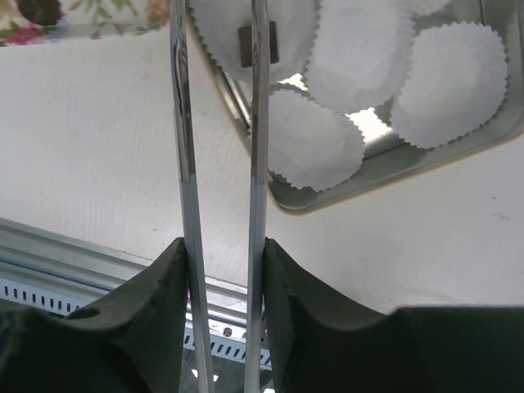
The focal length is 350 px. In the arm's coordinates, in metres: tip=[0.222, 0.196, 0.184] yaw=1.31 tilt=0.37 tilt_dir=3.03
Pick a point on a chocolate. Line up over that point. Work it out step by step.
Chocolate: pixel (246, 45)
Where the gripper would land: (239, 126)
Offset right in the image ≈ 0.004 m
Offset up in the image ≈ 0.062 m
Image right, in the arm's axes = (cos(yaw), sin(yaw)) = (cos(1.31), sin(1.31)) = (0.258, 0.966)
Image up, in the arm's axes = (-sin(yaw), cos(yaw)) = (-0.966, 0.258)
Move = offset right * image right + offset up * image up = 0.004 * (0.258, 0.966) + 0.062 * (-0.966, 0.258) = (-0.059, 0.020) m
Target = tip + move = (0.222, 0.196) + (-0.059, 0.020) = (0.163, 0.216) m
Length of the move = sqrt((-0.059)^2 + 0.020^2) = 0.062 m
Lined up before moving (within 0.02 m)? 0.062 >= 0.02, so no
